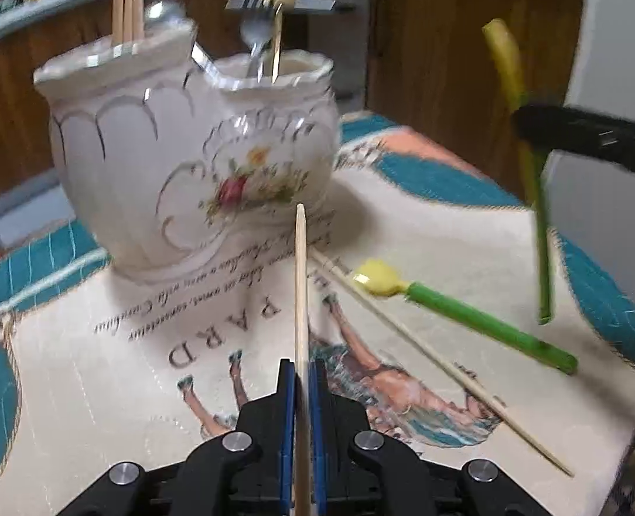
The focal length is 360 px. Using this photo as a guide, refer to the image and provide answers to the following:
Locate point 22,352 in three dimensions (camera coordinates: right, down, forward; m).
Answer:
(-0.172, 0.052, 0.153)

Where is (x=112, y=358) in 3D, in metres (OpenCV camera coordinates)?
(-0.105, 0.050, 0.158)

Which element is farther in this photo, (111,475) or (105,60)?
(105,60)

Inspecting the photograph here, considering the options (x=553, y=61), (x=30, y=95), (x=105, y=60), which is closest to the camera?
(x=105, y=60)

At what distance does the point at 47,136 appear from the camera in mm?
1124

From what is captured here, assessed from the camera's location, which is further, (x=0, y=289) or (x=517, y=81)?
(x=0, y=289)

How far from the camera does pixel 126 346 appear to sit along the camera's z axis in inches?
6.46

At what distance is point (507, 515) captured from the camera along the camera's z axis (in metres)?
0.052

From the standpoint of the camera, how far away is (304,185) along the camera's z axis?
216 mm

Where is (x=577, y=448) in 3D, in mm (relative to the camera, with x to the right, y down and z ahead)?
(130, 89, 123)

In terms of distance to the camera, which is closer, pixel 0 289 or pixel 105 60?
pixel 105 60

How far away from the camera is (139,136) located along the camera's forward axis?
0.442 ft

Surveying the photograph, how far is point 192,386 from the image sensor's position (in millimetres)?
151

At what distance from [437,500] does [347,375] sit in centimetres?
9.8

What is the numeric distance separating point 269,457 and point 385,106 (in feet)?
2.382

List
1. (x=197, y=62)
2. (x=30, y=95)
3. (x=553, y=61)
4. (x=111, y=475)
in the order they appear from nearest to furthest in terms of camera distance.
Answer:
(x=111, y=475), (x=197, y=62), (x=553, y=61), (x=30, y=95)

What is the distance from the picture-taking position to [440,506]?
0.062m

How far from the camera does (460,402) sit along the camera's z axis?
147 millimetres

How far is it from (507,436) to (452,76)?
1.881ft

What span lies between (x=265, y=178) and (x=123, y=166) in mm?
83

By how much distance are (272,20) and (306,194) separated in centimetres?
13.3

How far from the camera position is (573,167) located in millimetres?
343

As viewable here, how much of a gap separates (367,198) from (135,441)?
0.217m
